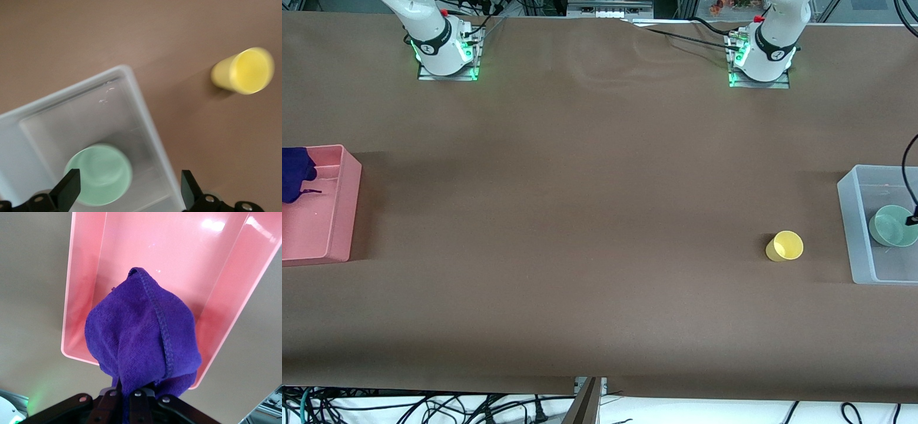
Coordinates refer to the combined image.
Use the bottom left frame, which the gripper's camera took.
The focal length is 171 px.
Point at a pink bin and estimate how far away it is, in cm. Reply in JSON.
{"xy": [176, 256], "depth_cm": 29.9}
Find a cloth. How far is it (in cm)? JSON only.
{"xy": [145, 340], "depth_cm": 13.9}
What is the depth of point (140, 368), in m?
0.126
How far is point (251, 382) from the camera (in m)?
0.412
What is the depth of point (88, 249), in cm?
25.6
